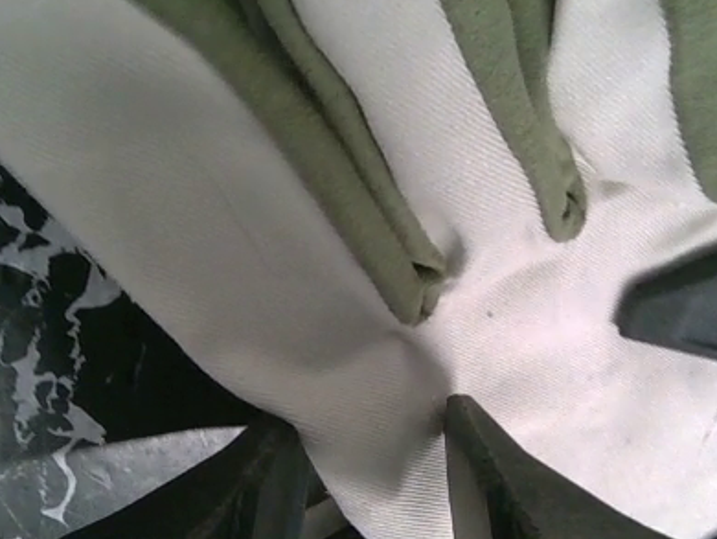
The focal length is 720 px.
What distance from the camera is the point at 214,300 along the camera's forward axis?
0.372 ft

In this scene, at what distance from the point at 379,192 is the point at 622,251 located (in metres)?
0.057

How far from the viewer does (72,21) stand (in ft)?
0.310

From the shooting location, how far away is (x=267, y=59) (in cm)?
10.8

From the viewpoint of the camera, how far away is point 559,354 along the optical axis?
154 millimetres

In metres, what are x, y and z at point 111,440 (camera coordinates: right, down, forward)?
(-0.046, 0.032, 0.133)

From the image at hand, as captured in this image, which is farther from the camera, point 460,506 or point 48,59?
point 460,506

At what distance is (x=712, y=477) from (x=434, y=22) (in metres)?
0.154

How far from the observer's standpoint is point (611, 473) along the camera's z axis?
0.585ft

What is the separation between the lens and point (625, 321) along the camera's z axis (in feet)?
0.519

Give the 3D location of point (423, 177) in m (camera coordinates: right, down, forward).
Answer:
(0.010, -0.015, 0.116)

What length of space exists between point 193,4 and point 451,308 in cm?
6.8

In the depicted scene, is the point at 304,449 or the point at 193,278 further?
the point at 304,449

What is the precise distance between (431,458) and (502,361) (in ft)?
0.084

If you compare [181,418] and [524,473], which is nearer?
[524,473]

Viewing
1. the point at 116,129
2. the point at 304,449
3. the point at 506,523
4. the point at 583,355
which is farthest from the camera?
the point at 583,355

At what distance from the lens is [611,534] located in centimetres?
7.4

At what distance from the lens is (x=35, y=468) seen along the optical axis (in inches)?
5.07

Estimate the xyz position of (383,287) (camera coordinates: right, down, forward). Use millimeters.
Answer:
(4, 3, 123)

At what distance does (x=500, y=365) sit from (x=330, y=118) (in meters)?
0.066

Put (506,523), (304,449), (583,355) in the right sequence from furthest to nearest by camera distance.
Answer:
(583,355)
(304,449)
(506,523)

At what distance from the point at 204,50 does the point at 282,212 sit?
25 millimetres

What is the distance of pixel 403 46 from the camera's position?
10.3 cm
